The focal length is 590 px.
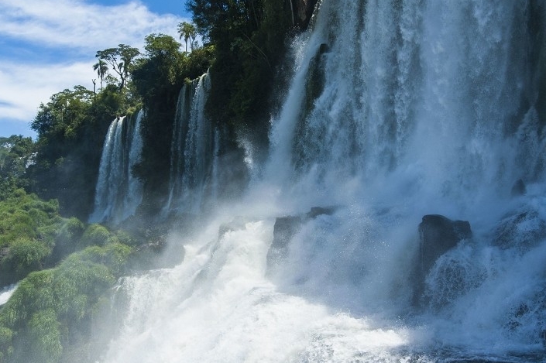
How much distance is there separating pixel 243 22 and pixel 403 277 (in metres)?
20.5

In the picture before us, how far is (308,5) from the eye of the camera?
1027 inches

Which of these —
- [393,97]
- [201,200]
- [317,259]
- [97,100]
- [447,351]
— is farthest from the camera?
[97,100]

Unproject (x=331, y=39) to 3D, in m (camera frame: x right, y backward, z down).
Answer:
(2.27, -22.96, -5.58)

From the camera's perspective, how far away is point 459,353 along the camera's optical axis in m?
9.13

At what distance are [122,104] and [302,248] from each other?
105ft

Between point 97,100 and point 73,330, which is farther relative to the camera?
point 97,100

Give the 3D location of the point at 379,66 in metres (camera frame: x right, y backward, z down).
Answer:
(3.54, -19.50, -3.82)

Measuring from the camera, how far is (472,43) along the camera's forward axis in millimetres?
15778

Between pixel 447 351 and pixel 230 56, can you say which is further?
pixel 230 56

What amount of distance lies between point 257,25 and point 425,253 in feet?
67.0

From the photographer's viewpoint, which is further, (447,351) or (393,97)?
(393,97)

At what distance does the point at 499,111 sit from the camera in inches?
601

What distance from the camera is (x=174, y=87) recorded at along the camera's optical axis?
3493cm

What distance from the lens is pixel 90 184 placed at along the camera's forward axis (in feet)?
134

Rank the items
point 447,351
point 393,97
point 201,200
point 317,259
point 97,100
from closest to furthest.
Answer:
point 447,351 < point 317,259 < point 393,97 < point 201,200 < point 97,100

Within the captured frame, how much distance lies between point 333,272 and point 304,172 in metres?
8.69

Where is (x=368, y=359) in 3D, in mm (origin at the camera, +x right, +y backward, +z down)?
(1494, -9383, 2803)

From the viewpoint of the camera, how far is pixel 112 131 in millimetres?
38655

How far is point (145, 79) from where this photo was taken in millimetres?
36376

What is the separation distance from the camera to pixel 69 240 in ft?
77.8

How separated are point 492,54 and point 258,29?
582 inches

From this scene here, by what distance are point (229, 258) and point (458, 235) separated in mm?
6784
